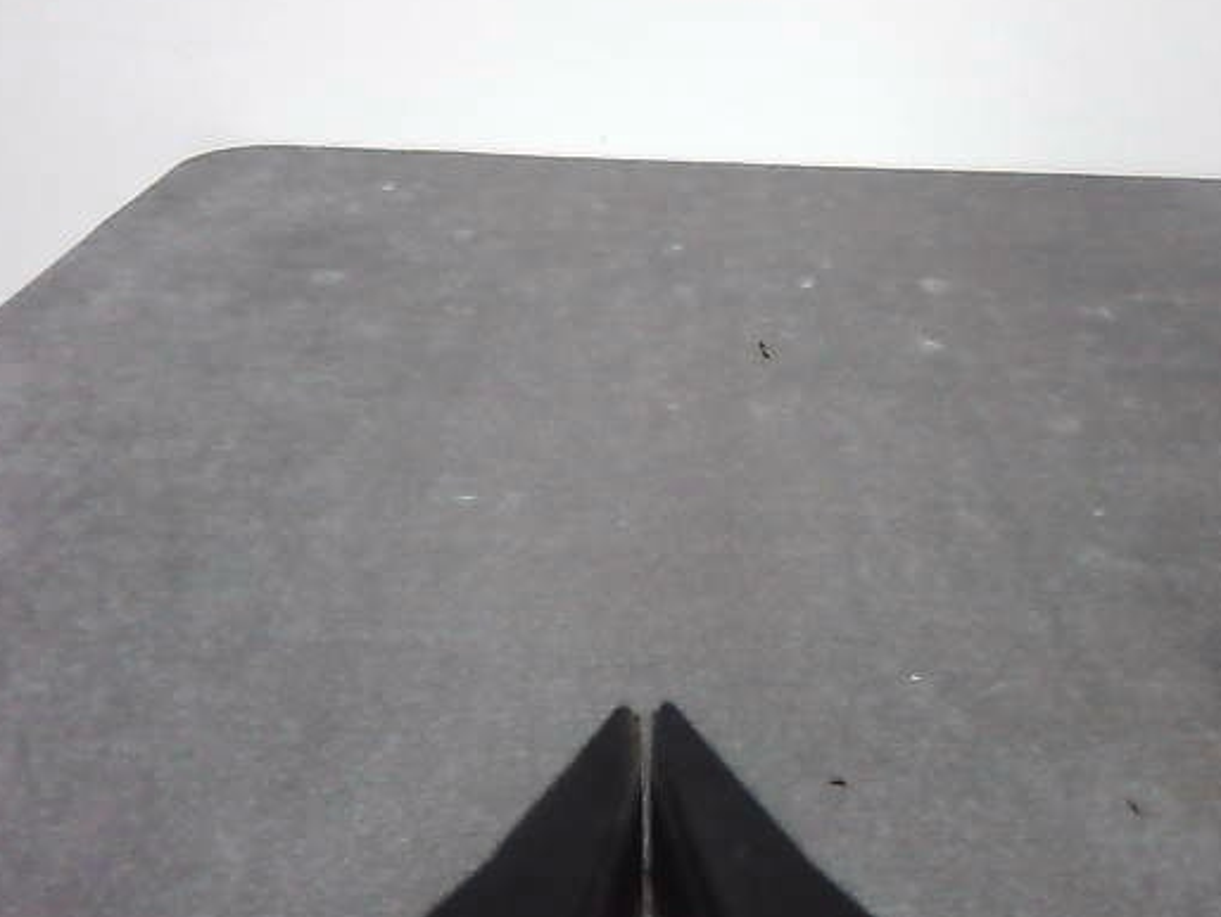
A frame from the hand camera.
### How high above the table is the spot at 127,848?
0 mm.

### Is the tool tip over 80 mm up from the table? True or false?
True.

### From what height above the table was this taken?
210 mm.

